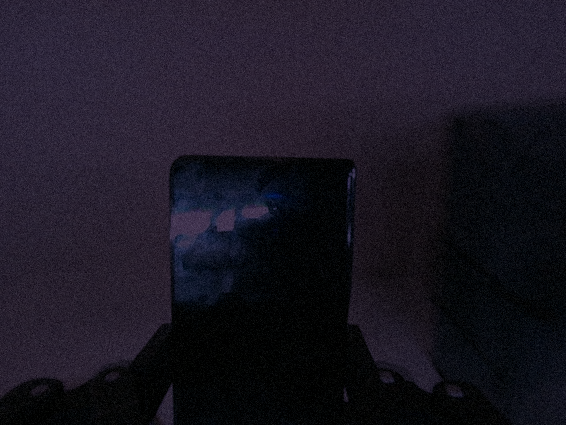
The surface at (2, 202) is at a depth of 32 cm.
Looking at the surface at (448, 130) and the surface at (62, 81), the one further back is the surface at (448, 130).
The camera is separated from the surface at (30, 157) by 31 cm.
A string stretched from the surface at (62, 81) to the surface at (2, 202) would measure 13 cm.
